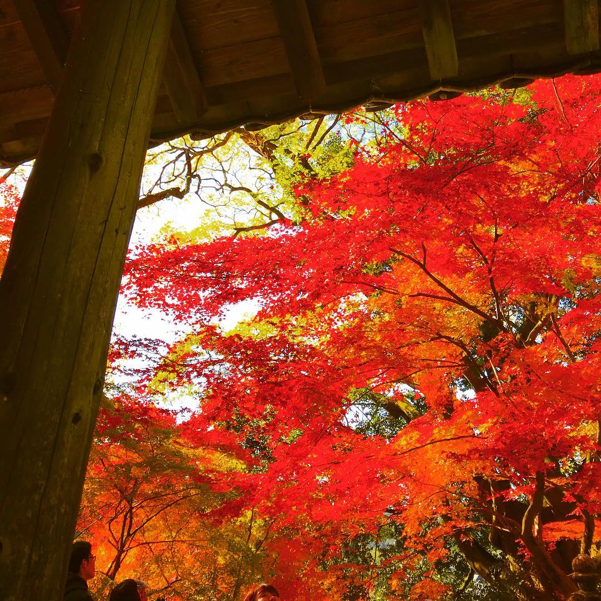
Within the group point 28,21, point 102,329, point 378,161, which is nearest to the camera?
point 102,329

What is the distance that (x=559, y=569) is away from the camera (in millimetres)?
7133

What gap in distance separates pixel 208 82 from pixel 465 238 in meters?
4.59

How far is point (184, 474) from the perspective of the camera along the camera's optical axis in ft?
25.5

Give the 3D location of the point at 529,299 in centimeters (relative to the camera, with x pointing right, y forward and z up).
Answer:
(454, 1028, 2)

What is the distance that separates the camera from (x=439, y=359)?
8141 mm

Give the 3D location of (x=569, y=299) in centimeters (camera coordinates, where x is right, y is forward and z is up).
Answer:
(704, 1359, 4)

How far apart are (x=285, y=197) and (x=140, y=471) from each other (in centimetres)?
699

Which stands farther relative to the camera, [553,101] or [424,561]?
[424,561]

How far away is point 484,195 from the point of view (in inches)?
246

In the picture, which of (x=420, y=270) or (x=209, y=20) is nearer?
(x=209, y=20)

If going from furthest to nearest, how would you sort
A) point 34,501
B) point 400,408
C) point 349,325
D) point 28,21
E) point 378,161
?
point 400,408 → point 349,325 → point 378,161 → point 28,21 → point 34,501

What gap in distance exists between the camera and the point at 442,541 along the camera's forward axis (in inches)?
356

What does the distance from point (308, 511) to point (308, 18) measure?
6853mm

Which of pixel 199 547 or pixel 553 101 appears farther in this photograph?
pixel 199 547

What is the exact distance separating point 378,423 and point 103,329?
1376 centimetres

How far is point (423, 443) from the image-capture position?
23.0 ft

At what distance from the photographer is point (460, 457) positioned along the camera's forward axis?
6125mm

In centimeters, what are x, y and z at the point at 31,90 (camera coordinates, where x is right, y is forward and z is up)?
(-133, 256, 104)

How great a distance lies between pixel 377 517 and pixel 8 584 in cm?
900

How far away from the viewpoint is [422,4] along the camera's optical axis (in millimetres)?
2195

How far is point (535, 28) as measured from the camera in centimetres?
233

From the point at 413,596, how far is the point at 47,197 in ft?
34.8
